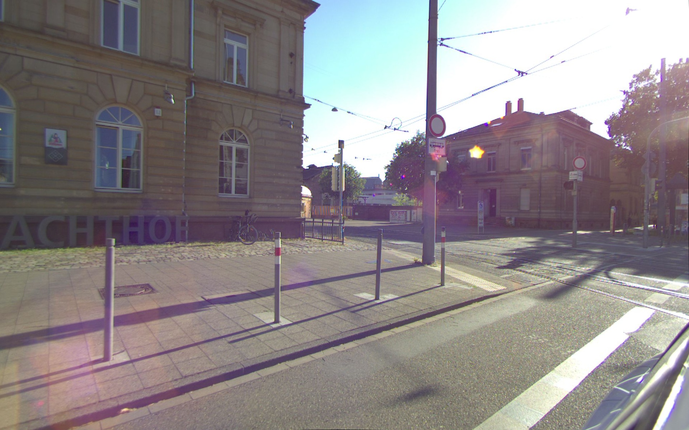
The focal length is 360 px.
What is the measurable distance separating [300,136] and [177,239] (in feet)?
22.7

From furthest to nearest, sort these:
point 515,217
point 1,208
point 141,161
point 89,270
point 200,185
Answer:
1. point 515,217
2. point 200,185
3. point 141,161
4. point 1,208
5. point 89,270

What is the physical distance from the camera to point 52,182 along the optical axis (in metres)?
10.4

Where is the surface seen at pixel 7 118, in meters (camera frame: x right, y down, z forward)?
(-9.70, -2.60, 10.39)

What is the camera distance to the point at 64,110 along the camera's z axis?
34.5 ft

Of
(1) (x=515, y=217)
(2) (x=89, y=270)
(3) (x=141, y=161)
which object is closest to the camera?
(2) (x=89, y=270)

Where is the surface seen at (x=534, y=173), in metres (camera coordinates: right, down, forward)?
(18.70, -3.48, 34.18)

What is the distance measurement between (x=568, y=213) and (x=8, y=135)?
129 feet

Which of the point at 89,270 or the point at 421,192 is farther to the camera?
the point at 421,192

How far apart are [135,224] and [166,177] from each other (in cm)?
178

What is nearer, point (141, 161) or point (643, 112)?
point (141, 161)

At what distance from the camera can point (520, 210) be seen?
35.2 metres

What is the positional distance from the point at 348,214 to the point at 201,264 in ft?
146

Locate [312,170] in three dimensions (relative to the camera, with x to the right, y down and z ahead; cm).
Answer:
(-622, -861, 7931)

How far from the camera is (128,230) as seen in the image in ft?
36.5

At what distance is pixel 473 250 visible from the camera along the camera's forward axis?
1314cm

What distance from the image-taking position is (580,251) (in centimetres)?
1342

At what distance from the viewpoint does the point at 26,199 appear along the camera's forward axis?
1004cm

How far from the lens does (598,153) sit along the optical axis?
39.3 m

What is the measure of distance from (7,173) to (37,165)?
104 centimetres

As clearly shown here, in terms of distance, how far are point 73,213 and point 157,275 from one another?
5.98 m

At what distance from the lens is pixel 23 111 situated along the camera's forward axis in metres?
9.99

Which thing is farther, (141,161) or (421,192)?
(421,192)
